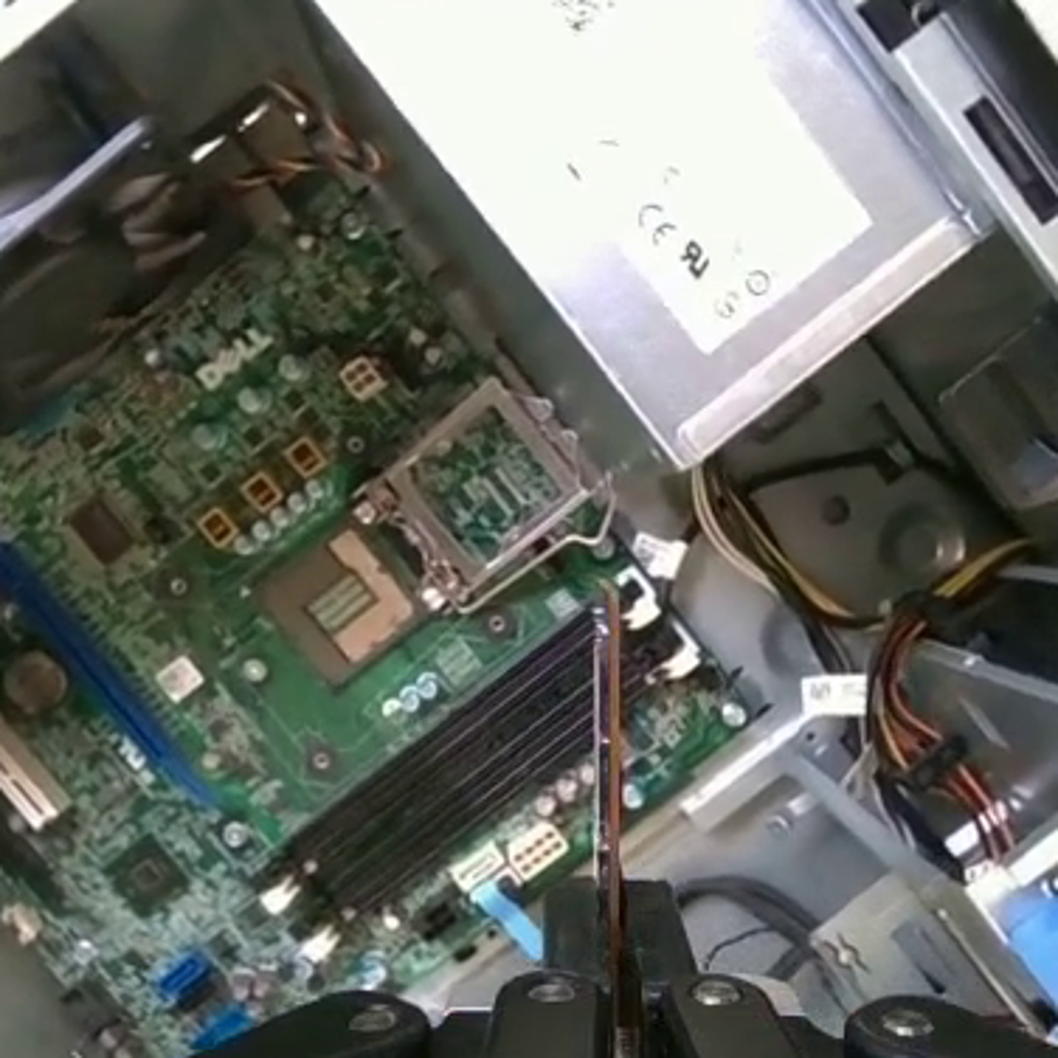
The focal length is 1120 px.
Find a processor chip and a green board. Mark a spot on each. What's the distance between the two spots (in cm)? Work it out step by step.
Processor chip: at (339, 597), depth ≈ 36.8 cm
Green board: at (181, 502), depth ≈ 36.5 cm
Offset across the image ≈ 6.0 cm
Depth offset = 36.8 − 36.5 = 0.3 cm
Total distance = √(offset across the image² + depth offset²) = √(6.0² + 0.3²) = 6.0 cm
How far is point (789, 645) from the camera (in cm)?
38.4
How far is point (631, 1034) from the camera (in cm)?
13.5
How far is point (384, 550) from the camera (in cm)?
36.6
